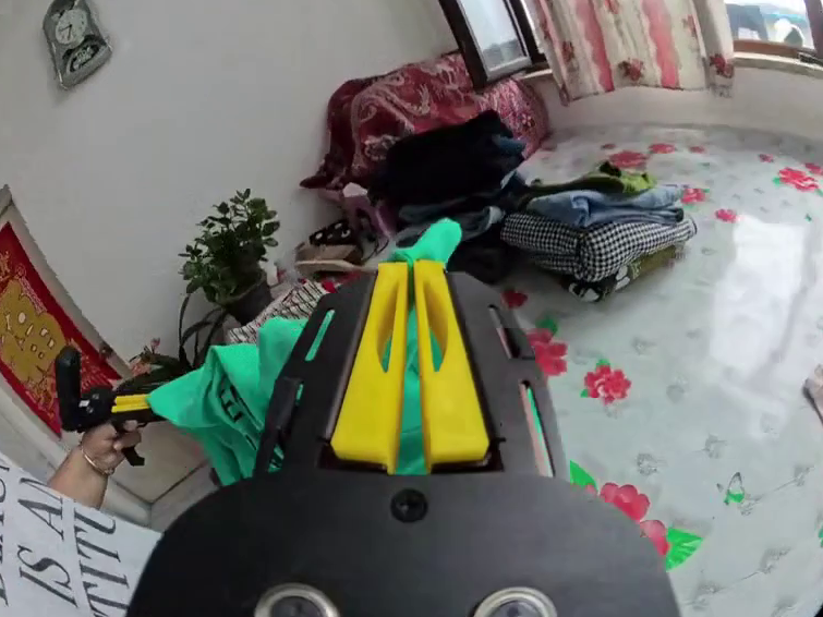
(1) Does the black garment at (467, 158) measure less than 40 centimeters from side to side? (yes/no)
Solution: yes
